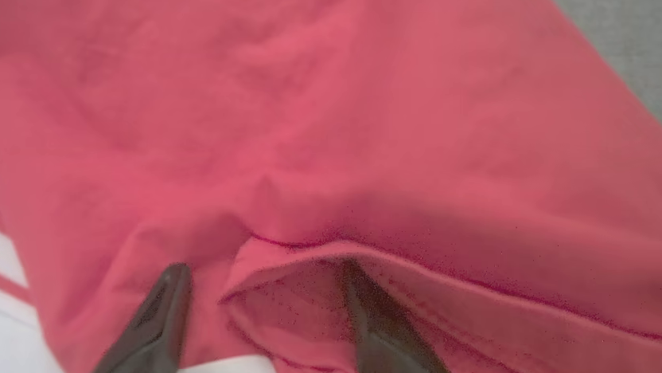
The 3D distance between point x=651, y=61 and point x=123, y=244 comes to 17.8 cm.
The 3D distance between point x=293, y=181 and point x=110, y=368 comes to 5.5 cm.
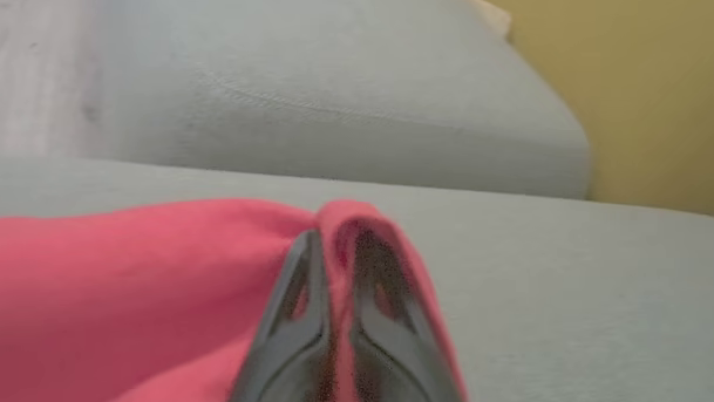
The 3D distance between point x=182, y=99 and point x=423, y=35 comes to 32.5 cm.
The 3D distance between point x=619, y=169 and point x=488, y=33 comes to 28.2 cm.
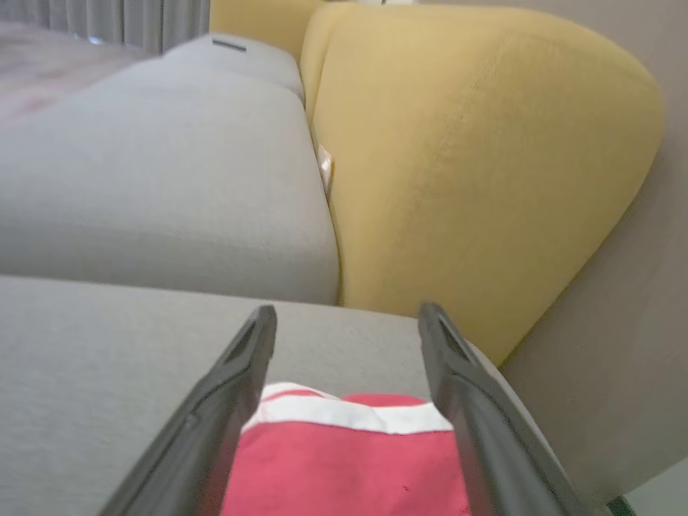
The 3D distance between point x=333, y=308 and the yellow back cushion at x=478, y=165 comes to 22.2 cm.
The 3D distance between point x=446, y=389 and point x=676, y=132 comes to 54.6 cm.
